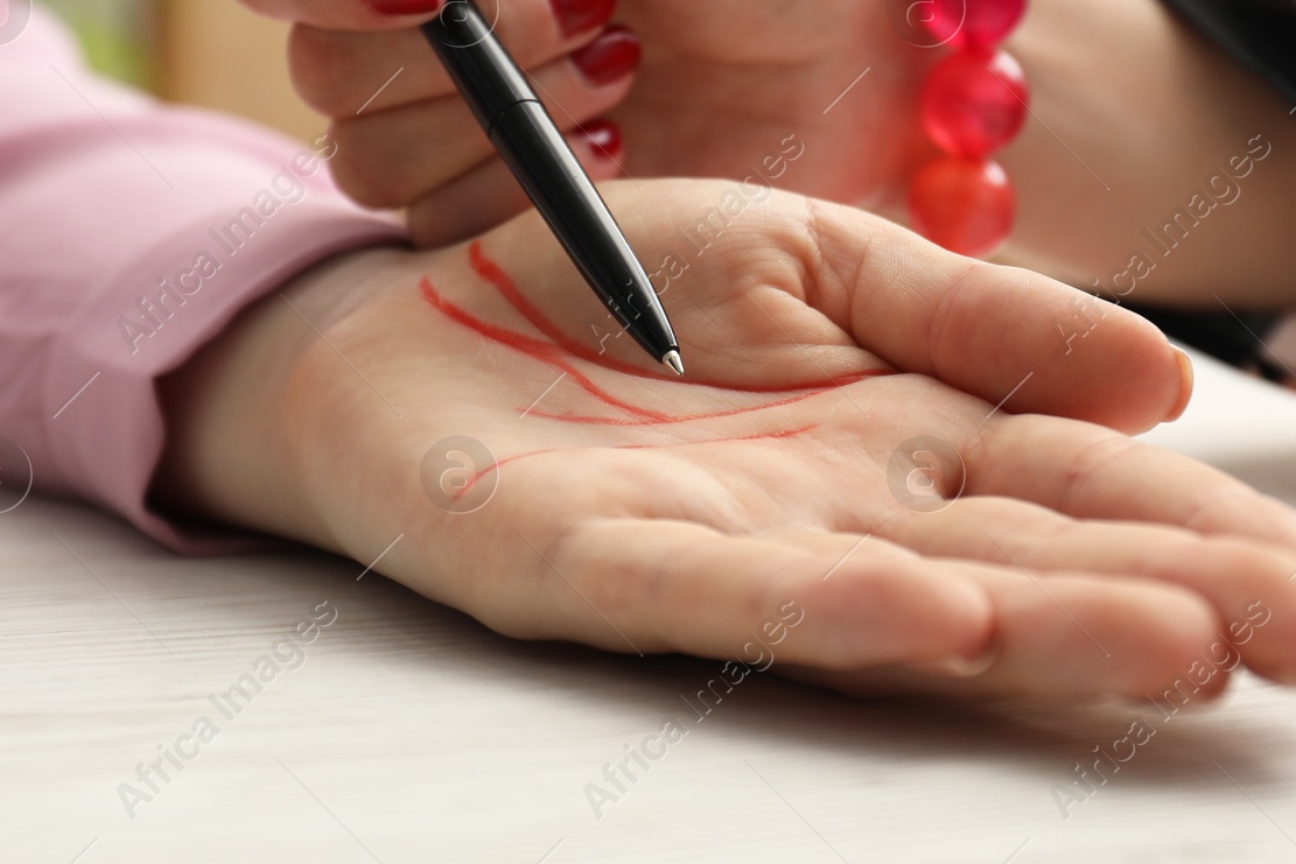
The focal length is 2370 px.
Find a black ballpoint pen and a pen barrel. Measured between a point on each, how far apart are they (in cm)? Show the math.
Black ballpoint pen: at (453, 33), depth: about 37.7 cm
Pen barrel: at (580, 220), depth: about 34.5 cm
Difference across the image: about 3.7 cm
Depth difference = 37.7 - 34.5 = 3.2 cm
Distance = sqrt(difference across the image^2 + depth difference^2) = sqrt(3.7^2 + 3.2^2) = 4.9 cm
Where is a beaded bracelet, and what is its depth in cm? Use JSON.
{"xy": [950, 15], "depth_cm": 45.3}
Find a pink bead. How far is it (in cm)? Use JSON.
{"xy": [975, 102], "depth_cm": 45.1}
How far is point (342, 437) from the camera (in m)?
0.335
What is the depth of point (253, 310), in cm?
37.8
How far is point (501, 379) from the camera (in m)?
0.340
